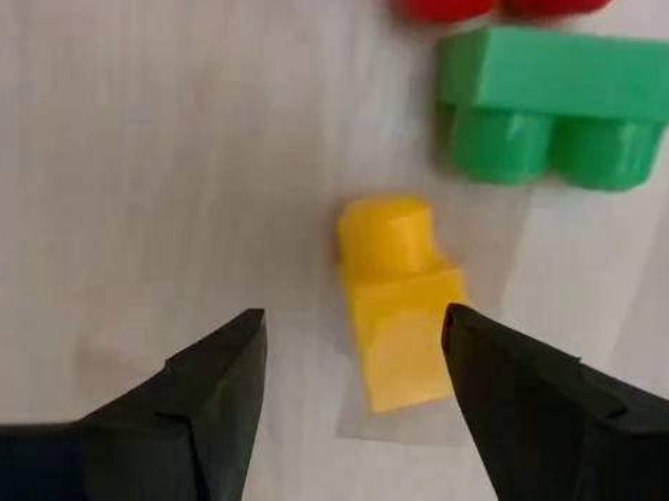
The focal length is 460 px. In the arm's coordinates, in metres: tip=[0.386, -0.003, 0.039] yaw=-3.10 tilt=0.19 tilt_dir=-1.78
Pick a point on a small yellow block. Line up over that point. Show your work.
Small yellow block: pixel (396, 298)
Where the gripper would land: (344, 296)
Error right in the image ~ 0.014 m
Error up in the image ~ 0.000 m
Image right, in the arm's axes = (cos(yaw), sin(yaw)) = (cos(-3.10), sin(-3.10)) = (-0.999, -0.042)
Image up, in the arm's axes = (-sin(yaw), cos(yaw)) = (0.042, -0.999)
Move = error right * image right + error up * image up = 0.014 * (-0.999, -0.042) + 0.000 * (0.042, -0.999) = (-0.014, -0.001) m
Goal = tip + move = (0.386, -0.003) + (-0.014, -0.001) = (0.372, -0.004) m
Length of the move = sqrt((-0.014)**2 + (-0.001)**2) = 0.014 m
Lined up already (within 0.02 m)? 0.014 < 0.02, so yes
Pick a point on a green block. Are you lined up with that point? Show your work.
Green block: pixel (577, 105)
Where the gripper would land: (344, 296)
Error right in the image ~ 0.060 m
Error up in the image ~ 0.054 m
Image right, in the arm's axes = (cos(yaw), sin(yaw)) = (cos(-3.10), sin(-3.10)) = (-0.999, -0.042)
Image up, in the arm's axes = (-sin(yaw), cos(yaw)) = (0.042, -0.999)
Move = error right * image right + error up * image up = 0.060 * (-0.999, -0.042) + 0.054 * (0.042, -0.999) = (-0.058, -0.056) m
Goal = tip + move = (0.386, -0.003) + (-0.058, -0.056) = (0.328, -0.059) m
Length of the move = sqrt((-0.058)**2 + (-0.056)**2) = 0.081 m
Lined up (within 0.02 m)? 0.081 >= 0.02, so no
